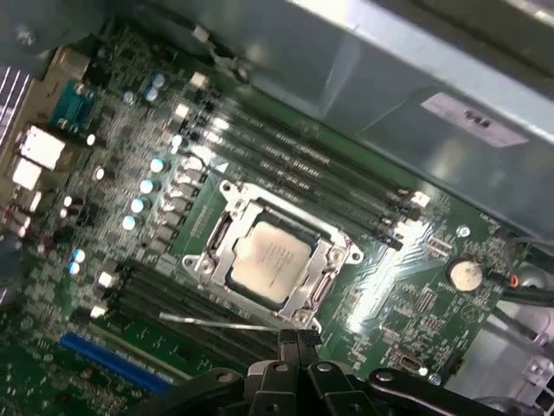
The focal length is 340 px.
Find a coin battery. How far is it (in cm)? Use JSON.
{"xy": [464, 274], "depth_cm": 21.6}
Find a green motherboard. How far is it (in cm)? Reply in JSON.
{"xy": [390, 295], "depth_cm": 22.6}
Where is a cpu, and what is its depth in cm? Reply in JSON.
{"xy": [270, 257], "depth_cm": 21.8}
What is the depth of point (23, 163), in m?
0.198
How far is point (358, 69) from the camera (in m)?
0.115
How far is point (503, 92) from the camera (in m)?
0.068
